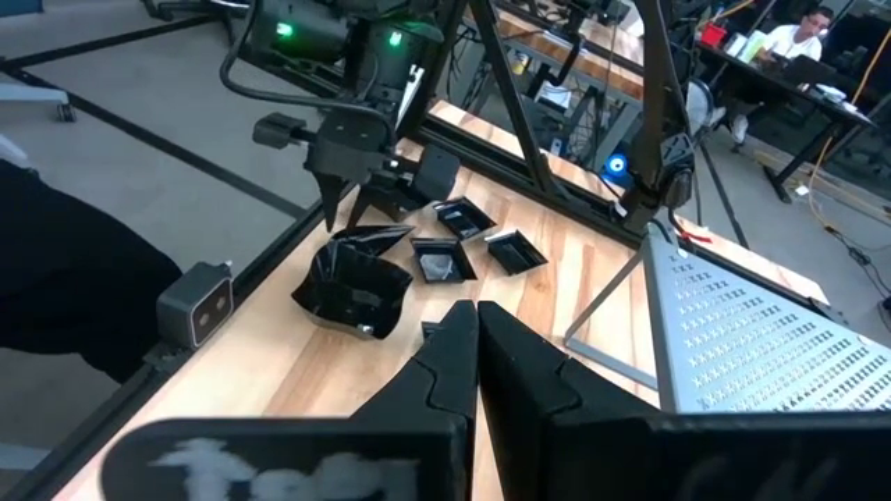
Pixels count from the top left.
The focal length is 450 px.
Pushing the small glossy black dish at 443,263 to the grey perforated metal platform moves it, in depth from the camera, closer
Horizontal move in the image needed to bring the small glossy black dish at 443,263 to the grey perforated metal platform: right.
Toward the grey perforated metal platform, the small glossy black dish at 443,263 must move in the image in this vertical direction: down.
